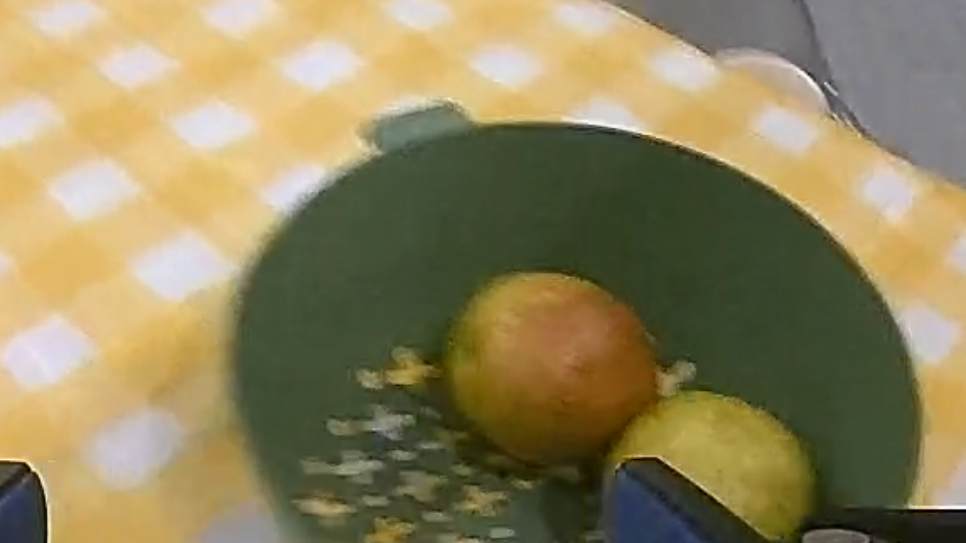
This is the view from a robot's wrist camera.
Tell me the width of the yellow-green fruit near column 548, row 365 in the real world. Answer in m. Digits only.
0.060
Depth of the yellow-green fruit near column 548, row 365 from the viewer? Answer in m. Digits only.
0.367
